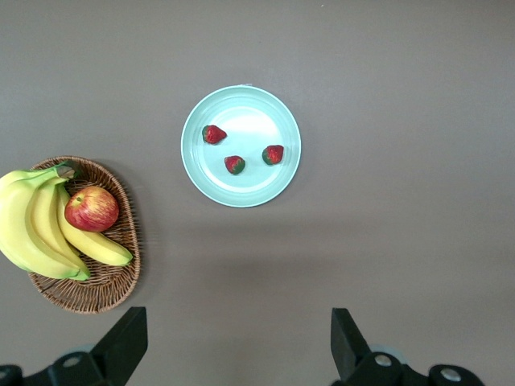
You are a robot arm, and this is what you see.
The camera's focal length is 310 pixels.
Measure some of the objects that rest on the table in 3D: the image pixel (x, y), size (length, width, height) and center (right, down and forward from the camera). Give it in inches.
light blue plate: [253, 118], [7.7, 7.7, 0.6], [-1.1, -3.0, 20.8] in

